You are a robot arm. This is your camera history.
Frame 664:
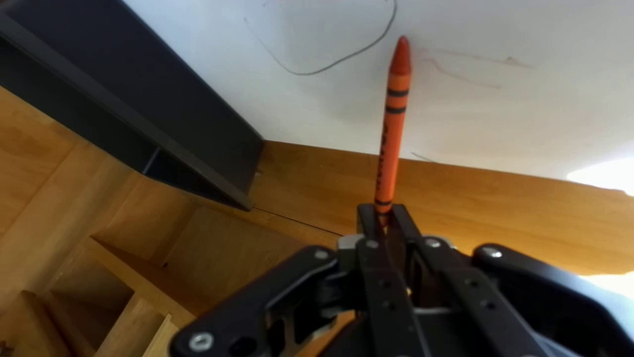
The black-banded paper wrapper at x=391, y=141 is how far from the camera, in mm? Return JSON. {"estimate_mm": 137}
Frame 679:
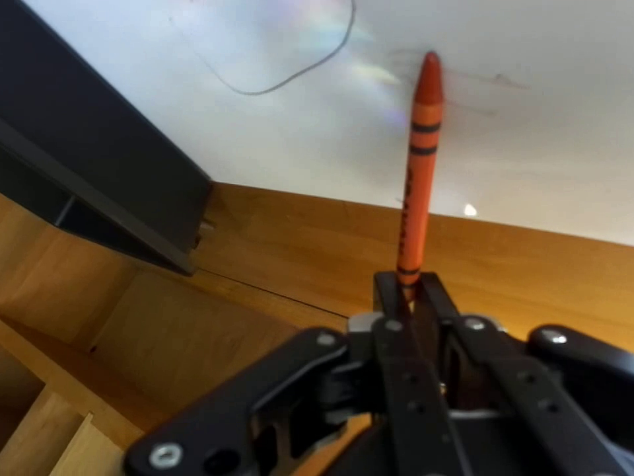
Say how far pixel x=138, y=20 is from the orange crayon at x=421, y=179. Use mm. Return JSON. {"estimate_mm": 107}
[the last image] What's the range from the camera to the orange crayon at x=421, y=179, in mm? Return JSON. {"estimate_mm": 134}
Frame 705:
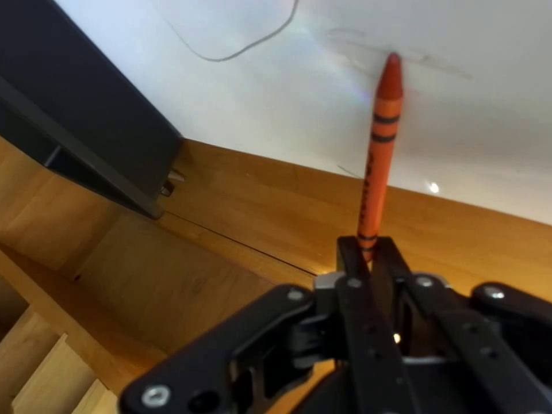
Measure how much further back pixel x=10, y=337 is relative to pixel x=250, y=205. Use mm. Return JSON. {"estimate_mm": 98}
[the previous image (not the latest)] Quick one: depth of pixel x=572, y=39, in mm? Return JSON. {"estimate_mm": 96}
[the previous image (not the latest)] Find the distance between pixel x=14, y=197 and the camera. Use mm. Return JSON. {"estimate_mm": 328}
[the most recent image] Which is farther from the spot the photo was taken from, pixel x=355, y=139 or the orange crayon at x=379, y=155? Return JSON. {"estimate": "pixel x=355, y=139"}
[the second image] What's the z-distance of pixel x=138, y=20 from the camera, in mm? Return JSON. {"estimate_mm": 161}
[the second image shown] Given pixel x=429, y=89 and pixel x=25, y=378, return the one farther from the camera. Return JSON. {"estimate": "pixel x=25, y=378"}
